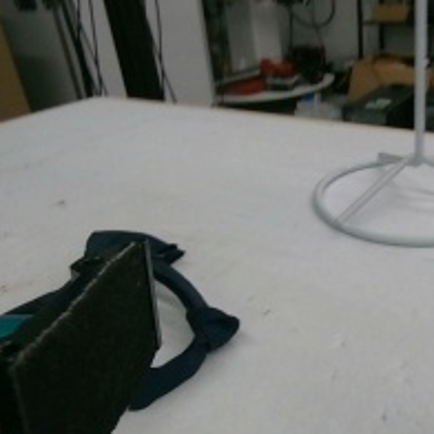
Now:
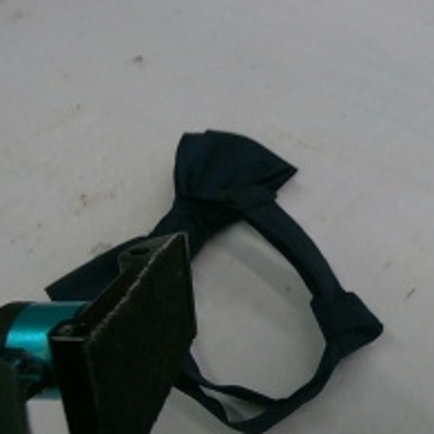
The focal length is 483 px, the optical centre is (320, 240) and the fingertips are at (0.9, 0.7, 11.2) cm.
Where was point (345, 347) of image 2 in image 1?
[210, 335]
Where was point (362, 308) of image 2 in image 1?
[223, 313]
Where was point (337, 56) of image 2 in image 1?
[220, 189]
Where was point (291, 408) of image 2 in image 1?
[170, 385]
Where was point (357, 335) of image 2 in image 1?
[219, 327]
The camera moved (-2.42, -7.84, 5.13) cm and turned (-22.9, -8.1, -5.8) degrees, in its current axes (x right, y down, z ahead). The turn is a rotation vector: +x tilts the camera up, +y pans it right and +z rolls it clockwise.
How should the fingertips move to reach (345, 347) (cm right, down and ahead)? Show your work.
In image 1: (210, 335)
Lens distortion: small
With the camera's turn undone = (210, 335) rotated by (22.9, 8.1, 5.8) degrees = (281, 131)
Shift in y = 131 − 347 = -216 px
Pixels from centre = 131 − 240 = -109 px
Depth = (focal length × move down − pixels from centre × move ahead) ÷ shift = (483 × (-7.84) − (-109) × 5.13) ÷ (-216) = (-3786.72 − (-559.17)) ÷ (-216) = -3227.55 ÷ (-216) = 14.9 cm
Right of the camera = (x − centre x) × depth ÷ focal length = (345 − 320) × 14.9 ÷ 483 = 0.8 cm
Down from the camera = (y − centre y) × depth ÷ focal length = (347 − 240) × 14.9 ÷ 483 = 3.3 cm
Offset = (right, down, depth) − fingertips = (0.8, 3.3, 14.9) − (0.9, 0.7, 11.2) = (-0.1, 2.6, 3.7) cm
Between the fingers? no
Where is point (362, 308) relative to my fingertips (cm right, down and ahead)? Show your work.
In image 1: (223, 313)
Lens distortion: small
With the camera's turn undone = (223, 313) rotated by (22.9, 8.1, 5.8) degrees = (295, 110)
Shift in y = 110 − 308 = -198 px
Pixels from centre = 110 − 240 = -130 px
Depth = (focal length × move down − pixels from centre × move ahead) ÷ shift = (483 × (-7.84) − (-130) × 5.13) ÷ (-198) = (-3786.72 − (-666.9)) ÷ (-198) = -3119.82 ÷ (-198) = 15.8 cm
Right of the camera = (x − centre x) × depth ÷ focal length = (362 − 320) × 15.8 ÷ 483 = 1.4 cm
Down from the camera = (y − centre y) × depth ÷ focal length = (308 − 240) × 15.8 ÷ 483 = 2.2 cm
Offset = (right, down, depth) − fingertips = (1.4, 2.2, 15.8) − (0.9, 0.7, 11.2) = (0.5, 1.5, 4.6) cm
Between the fingers? no
